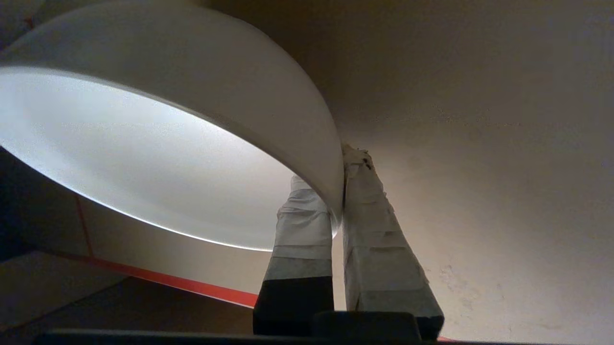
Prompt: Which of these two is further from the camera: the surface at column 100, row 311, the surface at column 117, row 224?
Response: the surface at column 100, row 311

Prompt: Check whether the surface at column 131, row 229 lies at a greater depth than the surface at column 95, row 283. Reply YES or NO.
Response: NO

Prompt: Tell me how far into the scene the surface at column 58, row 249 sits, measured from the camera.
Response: 43.7 centimeters

